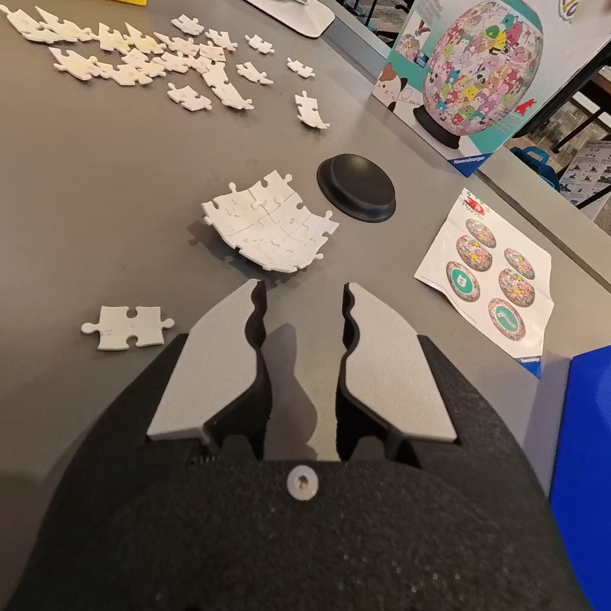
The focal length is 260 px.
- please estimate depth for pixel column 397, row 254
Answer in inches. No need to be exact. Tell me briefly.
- It's about 10 inches away.
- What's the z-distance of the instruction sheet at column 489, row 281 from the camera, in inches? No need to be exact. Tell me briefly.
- Close to 11 inches.
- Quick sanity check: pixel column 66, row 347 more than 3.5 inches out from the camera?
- yes
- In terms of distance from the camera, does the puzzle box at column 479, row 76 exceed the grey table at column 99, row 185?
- yes
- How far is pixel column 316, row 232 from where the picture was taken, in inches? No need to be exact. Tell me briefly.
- Pixel column 316, row 232 sits about 8 inches away.
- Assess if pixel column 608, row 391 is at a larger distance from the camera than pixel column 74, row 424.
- yes
